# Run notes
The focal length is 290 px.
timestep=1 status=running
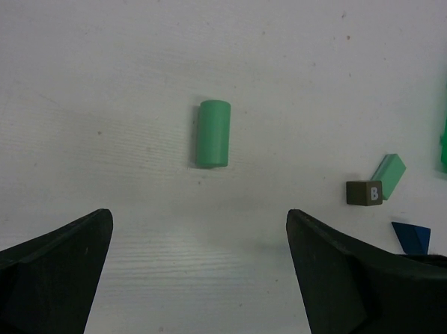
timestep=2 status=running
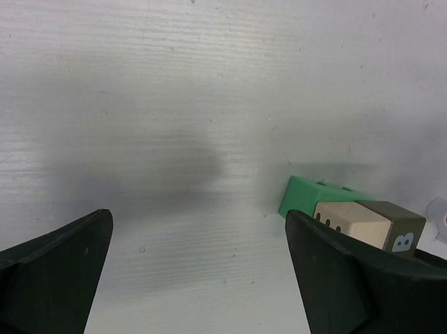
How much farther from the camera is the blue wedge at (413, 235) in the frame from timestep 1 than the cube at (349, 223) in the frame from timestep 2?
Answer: 23.4cm.
